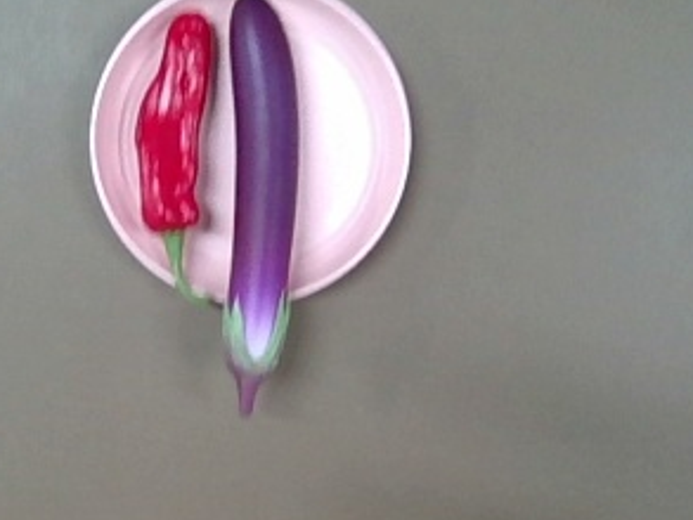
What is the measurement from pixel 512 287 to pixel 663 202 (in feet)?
0.356

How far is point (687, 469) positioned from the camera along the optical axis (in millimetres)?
619

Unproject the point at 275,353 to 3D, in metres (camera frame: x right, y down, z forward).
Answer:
(-0.043, 0.057, 0.548)

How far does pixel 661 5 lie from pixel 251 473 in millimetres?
396

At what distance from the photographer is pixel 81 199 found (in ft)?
1.967

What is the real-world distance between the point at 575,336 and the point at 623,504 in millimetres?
121

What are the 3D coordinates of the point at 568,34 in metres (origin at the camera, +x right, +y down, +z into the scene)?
(0.137, -0.139, 0.599)

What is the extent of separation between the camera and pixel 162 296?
60.5cm

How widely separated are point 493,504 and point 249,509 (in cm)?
16.7

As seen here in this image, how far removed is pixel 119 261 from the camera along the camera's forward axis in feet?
1.978

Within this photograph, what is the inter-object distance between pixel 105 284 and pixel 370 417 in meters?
0.198

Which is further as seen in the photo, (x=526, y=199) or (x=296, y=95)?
(x=526, y=199)

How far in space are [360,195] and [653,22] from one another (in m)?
0.209

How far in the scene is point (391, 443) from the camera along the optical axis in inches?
24.18

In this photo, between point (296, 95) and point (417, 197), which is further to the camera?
point (417, 197)

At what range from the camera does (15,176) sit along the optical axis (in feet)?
1.961

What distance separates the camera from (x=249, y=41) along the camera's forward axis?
545mm

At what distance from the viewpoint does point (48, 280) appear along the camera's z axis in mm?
603

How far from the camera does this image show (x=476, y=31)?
59.8 centimetres

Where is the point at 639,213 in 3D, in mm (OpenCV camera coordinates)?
(187, -28, 607)
